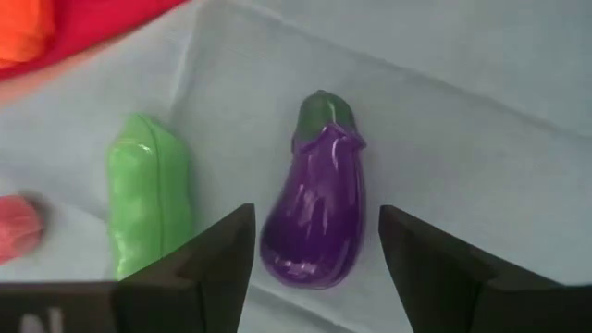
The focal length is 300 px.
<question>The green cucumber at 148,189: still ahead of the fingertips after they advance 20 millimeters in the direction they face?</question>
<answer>no</answer>
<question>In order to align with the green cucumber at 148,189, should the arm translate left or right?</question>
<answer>left</answer>
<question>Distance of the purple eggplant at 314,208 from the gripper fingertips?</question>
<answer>0.7 centimeters</answer>
